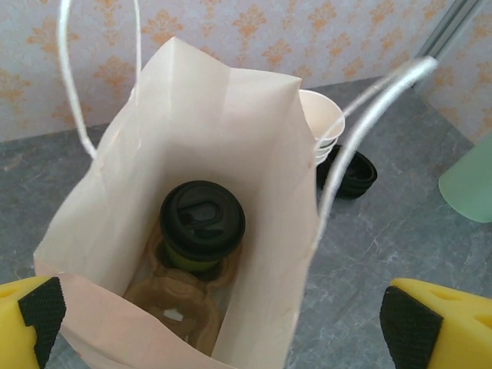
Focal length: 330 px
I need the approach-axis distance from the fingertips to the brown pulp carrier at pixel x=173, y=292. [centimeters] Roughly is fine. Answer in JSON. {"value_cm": 19}
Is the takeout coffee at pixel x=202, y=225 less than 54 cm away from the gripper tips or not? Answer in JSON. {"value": true}
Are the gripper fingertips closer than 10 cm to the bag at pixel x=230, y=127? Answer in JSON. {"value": false}
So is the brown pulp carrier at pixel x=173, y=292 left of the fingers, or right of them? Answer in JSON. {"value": "left"}
